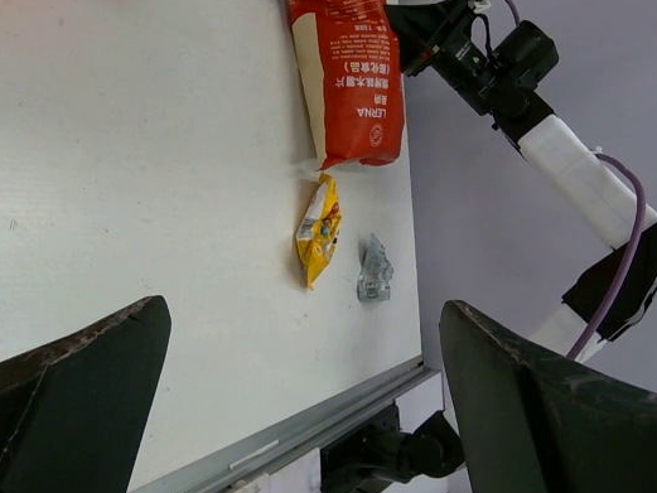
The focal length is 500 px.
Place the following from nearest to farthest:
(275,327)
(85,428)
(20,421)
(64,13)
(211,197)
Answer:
1. (20,421)
2. (85,428)
3. (64,13)
4. (211,197)
5. (275,327)

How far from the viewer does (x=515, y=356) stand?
0.315 feet

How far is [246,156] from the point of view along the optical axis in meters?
0.51

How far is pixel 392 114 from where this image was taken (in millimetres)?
599

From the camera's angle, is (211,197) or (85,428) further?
(211,197)

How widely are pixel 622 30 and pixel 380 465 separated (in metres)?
0.72

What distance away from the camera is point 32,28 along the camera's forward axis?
33.1 cm

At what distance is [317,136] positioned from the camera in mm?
560

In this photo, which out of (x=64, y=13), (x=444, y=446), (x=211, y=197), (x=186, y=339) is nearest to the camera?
(x=64, y=13)

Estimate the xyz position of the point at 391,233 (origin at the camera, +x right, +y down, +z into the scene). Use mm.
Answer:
(99, -20, 784)

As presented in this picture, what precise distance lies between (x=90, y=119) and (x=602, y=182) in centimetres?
50.0

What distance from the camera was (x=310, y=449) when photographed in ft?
1.85

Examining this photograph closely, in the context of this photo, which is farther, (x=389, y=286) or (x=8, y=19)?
(x=389, y=286)

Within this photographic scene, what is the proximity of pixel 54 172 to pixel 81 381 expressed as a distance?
292 millimetres

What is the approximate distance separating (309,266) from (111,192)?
23.1 cm

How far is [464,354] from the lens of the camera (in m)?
0.12

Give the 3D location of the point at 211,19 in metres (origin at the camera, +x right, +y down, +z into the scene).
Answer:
(-0.113, -0.219, 0.476)

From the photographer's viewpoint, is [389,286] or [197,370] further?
[389,286]

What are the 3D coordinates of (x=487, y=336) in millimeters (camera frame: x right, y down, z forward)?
(35, 20, 109)

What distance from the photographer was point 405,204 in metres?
0.83

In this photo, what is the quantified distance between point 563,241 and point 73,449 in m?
0.82

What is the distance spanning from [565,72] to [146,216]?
0.69 metres

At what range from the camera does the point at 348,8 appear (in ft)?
1.84
